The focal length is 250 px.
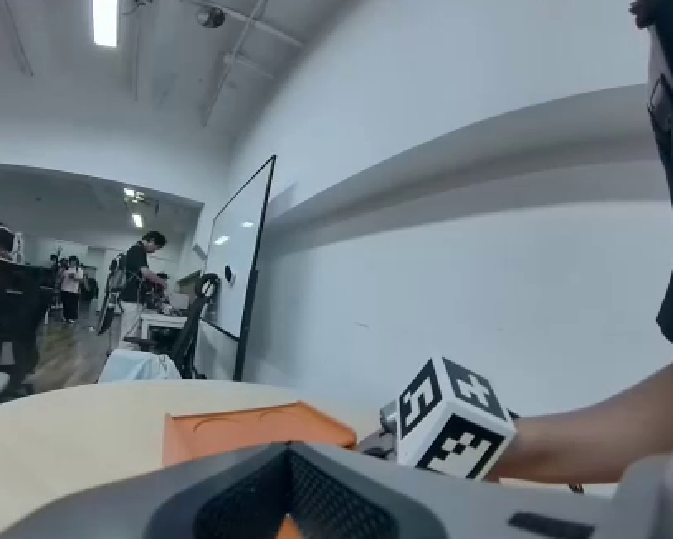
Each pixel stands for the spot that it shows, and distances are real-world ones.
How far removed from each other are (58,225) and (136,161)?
307.7cm

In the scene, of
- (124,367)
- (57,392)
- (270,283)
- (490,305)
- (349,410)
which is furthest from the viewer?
(270,283)

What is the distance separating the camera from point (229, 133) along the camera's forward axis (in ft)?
10.035

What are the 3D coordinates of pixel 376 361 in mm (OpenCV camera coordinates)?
(144, 308, 823)

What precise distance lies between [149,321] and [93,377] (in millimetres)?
1091

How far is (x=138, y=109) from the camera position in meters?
2.320

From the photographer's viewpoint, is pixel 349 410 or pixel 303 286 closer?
pixel 349 410

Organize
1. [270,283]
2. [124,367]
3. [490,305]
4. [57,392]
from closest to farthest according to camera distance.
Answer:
[57,392] < [490,305] < [124,367] < [270,283]

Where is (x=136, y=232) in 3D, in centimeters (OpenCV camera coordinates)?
(-397.6, -95.4, 414.6)

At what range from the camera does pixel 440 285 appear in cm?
73.3

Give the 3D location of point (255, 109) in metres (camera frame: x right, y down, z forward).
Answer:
(-0.813, -1.824, 2.565)

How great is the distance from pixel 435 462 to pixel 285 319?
50.03 inches

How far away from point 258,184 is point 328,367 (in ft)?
3.226

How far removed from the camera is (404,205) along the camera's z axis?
2.988 ft

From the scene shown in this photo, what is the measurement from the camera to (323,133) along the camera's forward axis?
3.829 feet

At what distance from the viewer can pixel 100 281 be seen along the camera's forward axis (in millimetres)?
3851

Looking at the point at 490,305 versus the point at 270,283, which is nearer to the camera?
the point at 490,305

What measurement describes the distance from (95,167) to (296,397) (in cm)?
328.9

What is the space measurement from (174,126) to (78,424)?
3.553 meters

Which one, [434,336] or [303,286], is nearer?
[434,336]

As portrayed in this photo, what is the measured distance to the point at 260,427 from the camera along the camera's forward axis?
0.985 ft

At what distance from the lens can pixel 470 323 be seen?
0.635m

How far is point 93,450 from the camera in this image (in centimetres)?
18.8
